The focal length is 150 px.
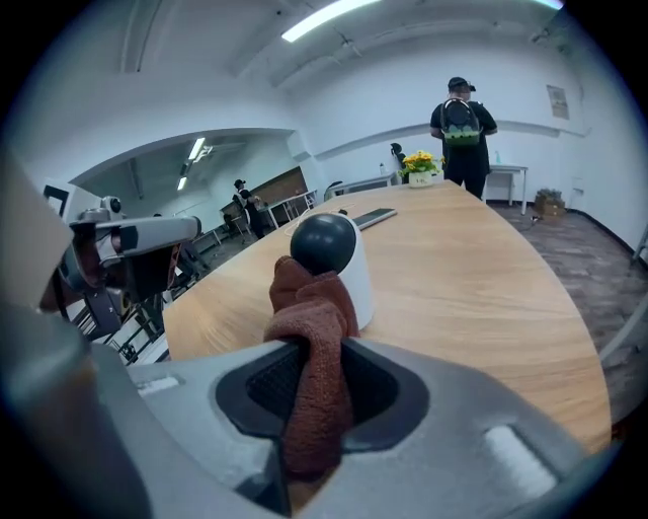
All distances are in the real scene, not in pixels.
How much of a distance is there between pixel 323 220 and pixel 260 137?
15.366 feet

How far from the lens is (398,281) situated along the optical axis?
0.610ft

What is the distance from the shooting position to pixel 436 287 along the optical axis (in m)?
0.16

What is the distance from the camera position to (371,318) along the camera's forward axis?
0.490 feet

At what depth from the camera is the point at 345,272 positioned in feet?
0.37

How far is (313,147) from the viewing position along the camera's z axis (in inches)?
110.61

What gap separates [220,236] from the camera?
5.64 m

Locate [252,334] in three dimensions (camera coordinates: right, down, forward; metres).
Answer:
(-0.097, 0.097, 0.179)

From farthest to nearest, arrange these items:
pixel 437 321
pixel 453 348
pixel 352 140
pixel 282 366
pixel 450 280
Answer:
1. pixel 352 140
2. pixel 450 280
3. pixel 437 321
4. pixel 453 348
5. pixel 282 366

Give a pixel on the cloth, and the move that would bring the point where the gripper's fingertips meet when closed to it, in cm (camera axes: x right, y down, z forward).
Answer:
[312,336], offset (-0.1, -1.2, -2.8)

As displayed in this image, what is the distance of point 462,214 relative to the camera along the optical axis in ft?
0.94

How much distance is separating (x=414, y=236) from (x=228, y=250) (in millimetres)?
4932

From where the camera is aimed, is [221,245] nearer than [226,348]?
No

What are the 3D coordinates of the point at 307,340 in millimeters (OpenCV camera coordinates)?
(-11, 44, 79)

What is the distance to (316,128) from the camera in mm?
2533

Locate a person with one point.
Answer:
(464, 167)

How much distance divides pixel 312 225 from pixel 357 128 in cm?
327.0

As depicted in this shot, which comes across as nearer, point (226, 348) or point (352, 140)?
point (226, 348)

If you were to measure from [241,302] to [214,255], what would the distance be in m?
5.27
